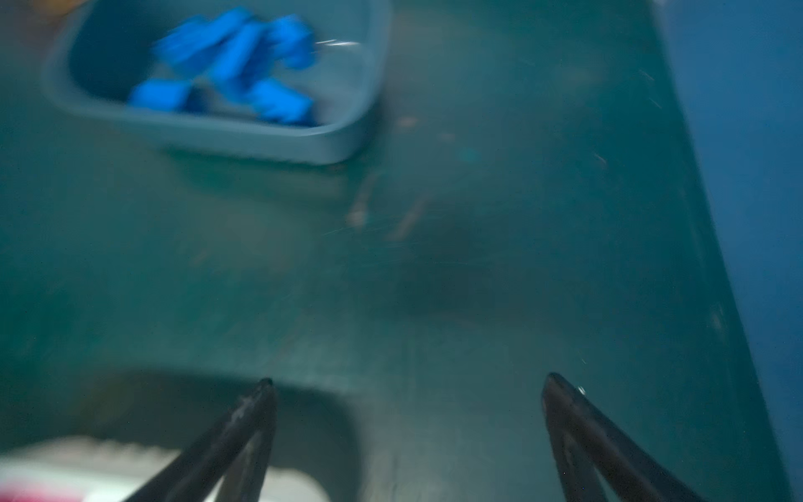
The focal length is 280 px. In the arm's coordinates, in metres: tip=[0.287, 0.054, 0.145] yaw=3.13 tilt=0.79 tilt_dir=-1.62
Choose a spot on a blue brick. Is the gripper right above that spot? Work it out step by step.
Blue brick: pixel (280, 105)
Going straight down, the gripper lands at: (395, 356)
Error right in the image ~ -0.100 m
Error up in the image ~ 0.193 m
Image right, in the arm's axes = (cos(yaw), sin(yaw)) = (cos(3.13), sin(3.13)) = (-1.000, 0.012)
Image up, in the arm's axes = (-sin(yaw), cos(yaw)) = (-0.012, -1.000)
Move = error right * image right + error up * image up = -0.100 * (-1.000, 0.012) + 0.193 * (-0.012, -1.000) = (0.098, -0.194) m
Target = tip + move = (0.287, 0.054) + (0.098, -0.194) = (0.385, -0.140) m
Length of the move = sqrt(0.098**2 + (-0.194)**2) = 0.217 m
Lined up (within 0.02 m)? 0.217 >= 0.02, so no
